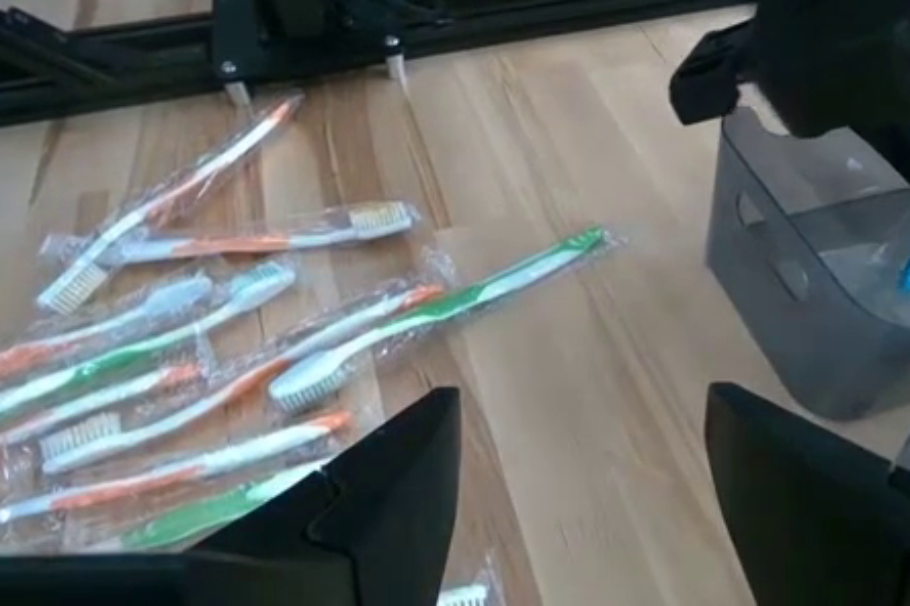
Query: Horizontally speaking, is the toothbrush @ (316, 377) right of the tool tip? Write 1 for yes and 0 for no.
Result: 0
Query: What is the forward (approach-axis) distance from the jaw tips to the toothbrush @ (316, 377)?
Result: Around 18.0 centimeters.
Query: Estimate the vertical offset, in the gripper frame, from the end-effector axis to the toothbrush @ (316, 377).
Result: Down: 8.8 centimeters.
